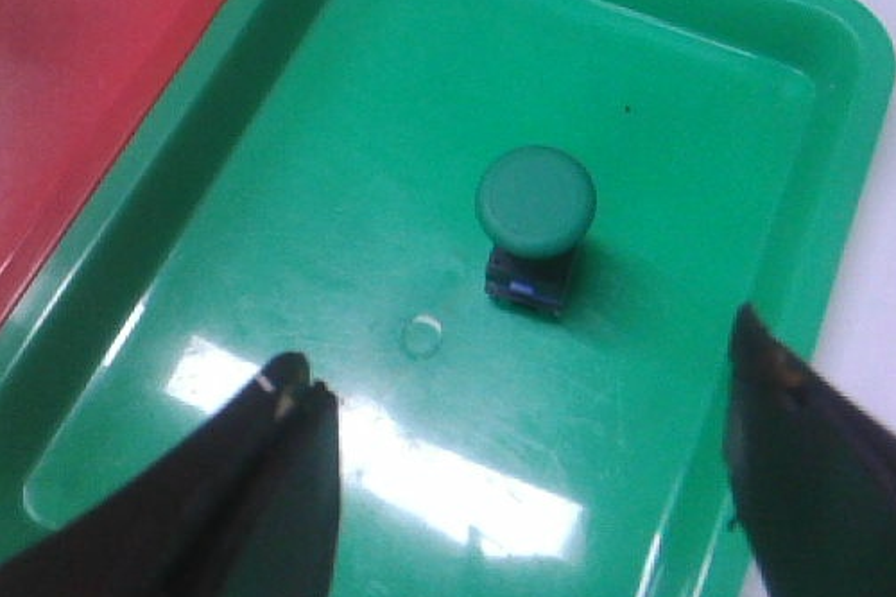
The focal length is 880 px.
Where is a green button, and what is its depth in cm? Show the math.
Pixel: (536, 199)
Edge pixels: (477, 202), (595, 202)
Size in pixels = 595 − 477 = 118 px
Actual size ≈ 3.7 cm
Distance = focal length × actual size ÷ size in pixels = 880 × 3.7 ÷ 118 = 27.6 cm
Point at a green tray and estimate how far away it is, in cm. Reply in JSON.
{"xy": [436, 18], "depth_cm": 39.2}
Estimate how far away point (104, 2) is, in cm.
39.6
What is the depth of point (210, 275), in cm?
34.2
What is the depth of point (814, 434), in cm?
8.6
